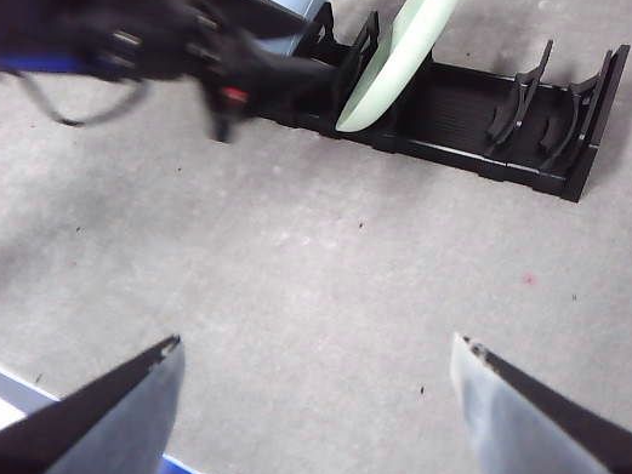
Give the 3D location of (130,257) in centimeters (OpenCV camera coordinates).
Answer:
(-18.5, 2.1, 55.0)

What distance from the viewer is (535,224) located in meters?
0.487

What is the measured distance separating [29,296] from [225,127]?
29.5 centimetres

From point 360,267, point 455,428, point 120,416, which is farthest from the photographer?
point 360,267

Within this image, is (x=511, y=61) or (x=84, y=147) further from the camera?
(x=84, y=147)

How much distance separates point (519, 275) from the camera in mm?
467

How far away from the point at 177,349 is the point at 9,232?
55.9 centimetres

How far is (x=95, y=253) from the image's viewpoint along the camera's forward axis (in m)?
0.561

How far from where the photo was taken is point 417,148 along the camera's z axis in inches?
21.09

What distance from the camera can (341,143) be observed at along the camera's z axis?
0.572 meters

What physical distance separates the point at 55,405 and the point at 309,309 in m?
0.399

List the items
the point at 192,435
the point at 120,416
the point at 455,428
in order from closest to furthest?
1. the point at 120,416
2. the point at 455,428
3. the point at 192,435

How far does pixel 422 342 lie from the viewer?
17.90 inches

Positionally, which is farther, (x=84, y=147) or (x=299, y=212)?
(x=84, y=147)

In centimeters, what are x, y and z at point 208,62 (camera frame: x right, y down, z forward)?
(-7.2, -11.6, 36.8)

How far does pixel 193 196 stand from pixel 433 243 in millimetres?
251

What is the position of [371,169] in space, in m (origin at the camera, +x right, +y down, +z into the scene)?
(0.056, -0.069, 0.549)

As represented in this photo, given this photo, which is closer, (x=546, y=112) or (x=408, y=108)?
(x=546, y=112)

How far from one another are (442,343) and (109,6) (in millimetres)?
343

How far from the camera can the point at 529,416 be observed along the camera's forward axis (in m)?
0.095

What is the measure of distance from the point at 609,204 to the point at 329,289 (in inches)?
10.25

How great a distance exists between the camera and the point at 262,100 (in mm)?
409

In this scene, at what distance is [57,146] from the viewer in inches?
25.44
